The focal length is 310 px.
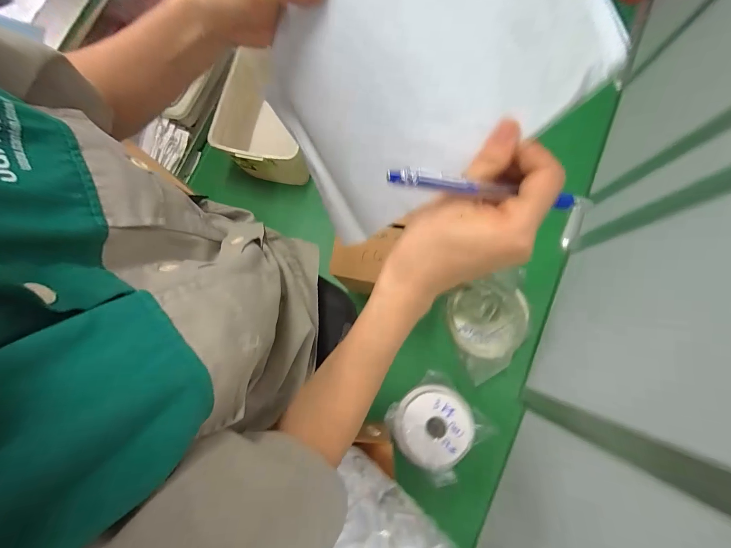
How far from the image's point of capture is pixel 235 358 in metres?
0.216

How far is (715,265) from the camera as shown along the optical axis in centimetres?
87.7

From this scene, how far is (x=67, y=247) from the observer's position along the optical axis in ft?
0.652

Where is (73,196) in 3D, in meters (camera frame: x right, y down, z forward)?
(-0.192, -0.051, 0.204)

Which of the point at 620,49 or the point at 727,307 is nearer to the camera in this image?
the point at 620,49

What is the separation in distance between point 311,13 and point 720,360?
1.276 m

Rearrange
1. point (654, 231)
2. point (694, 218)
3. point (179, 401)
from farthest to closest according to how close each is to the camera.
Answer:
point (654, 231), point (694, 218), point (179, 401)

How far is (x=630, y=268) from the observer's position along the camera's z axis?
3.439 ft

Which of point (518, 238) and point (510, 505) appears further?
point (510, 505)

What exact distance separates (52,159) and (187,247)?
4.33 inches

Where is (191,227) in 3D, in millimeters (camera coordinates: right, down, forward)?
(-168, -45, 301)

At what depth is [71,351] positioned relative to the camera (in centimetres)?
15.9

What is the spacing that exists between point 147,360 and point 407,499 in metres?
1.020

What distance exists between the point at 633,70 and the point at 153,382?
2.505 meters

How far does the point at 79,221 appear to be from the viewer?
0.204 m

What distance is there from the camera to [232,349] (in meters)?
0.213

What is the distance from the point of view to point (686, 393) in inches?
35.57

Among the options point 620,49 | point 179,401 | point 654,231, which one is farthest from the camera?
point 654,231

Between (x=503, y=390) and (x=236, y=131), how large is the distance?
5.393 ft

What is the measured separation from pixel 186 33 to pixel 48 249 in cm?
23.6

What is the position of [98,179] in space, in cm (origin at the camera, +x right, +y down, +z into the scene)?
(-19.0, -6.8, 22.1)

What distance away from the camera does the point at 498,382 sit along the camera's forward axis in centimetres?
142.9

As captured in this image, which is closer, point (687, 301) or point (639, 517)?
point (639, 517)
